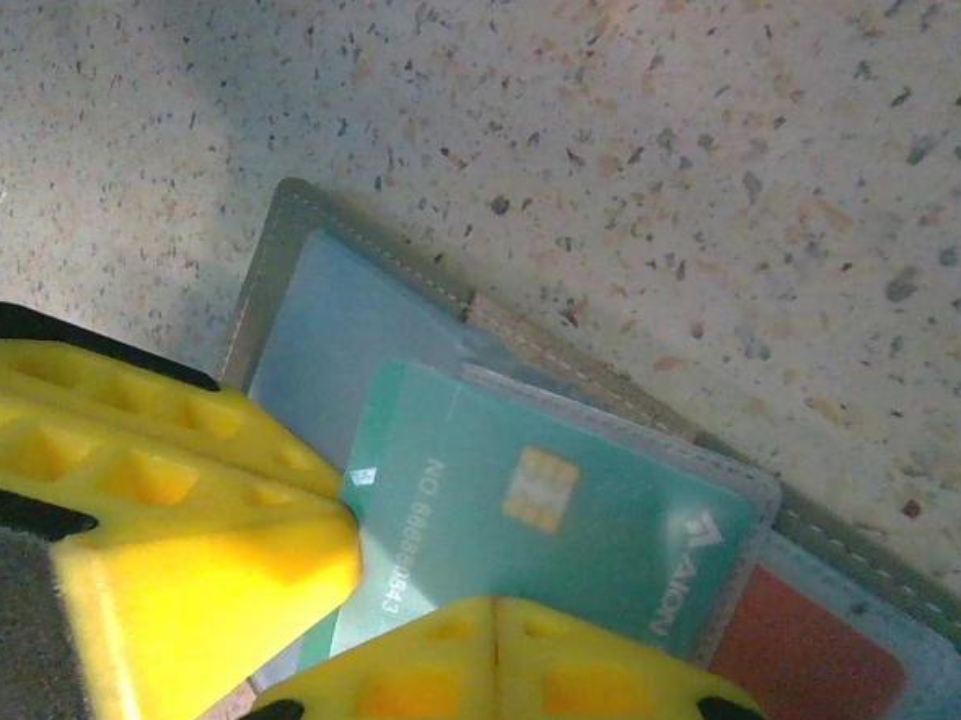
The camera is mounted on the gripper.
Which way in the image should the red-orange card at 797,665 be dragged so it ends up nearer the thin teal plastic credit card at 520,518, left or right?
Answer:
left
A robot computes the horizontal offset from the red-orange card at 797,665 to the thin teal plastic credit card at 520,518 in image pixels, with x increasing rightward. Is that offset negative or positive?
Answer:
negative
